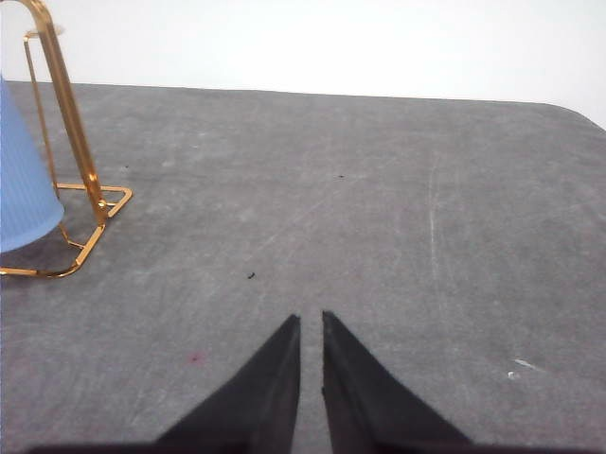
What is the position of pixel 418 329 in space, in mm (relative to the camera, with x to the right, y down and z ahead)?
(69, 67, 276)

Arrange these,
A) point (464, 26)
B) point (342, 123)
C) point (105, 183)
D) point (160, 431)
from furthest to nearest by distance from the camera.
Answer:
point (464, 26) → point (342, 123) → point (105, 183) → point (160, 431)

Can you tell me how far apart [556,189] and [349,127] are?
256mm

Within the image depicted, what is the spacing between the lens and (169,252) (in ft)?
1.089

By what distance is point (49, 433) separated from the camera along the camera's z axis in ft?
0.682

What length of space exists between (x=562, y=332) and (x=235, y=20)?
0.583 metres

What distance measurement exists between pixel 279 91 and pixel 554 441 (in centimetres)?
60.0

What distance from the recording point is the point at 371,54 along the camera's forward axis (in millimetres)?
654

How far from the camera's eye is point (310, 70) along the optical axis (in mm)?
670

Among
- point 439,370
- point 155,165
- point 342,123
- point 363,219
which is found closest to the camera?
point 439,370

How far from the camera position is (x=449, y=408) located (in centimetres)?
23.0

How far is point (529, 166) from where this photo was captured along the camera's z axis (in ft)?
1.605

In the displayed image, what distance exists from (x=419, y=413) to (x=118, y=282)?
0.898 ft

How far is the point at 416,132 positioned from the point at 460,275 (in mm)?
293

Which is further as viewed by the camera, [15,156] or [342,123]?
[342,123]

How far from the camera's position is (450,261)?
336 mm

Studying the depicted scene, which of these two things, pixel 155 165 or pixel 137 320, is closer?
pixel 137 320

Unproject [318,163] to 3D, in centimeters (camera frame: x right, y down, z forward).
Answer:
(0.8, -7.0, 47.4)

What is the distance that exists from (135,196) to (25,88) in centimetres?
41.6

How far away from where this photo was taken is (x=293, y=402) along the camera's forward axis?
0.101 metres

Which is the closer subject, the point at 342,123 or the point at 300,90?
the point at 342,123

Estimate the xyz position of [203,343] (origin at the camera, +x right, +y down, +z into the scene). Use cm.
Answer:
(-6.5, 7.1, 25.9)

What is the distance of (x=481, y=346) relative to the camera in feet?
0.873
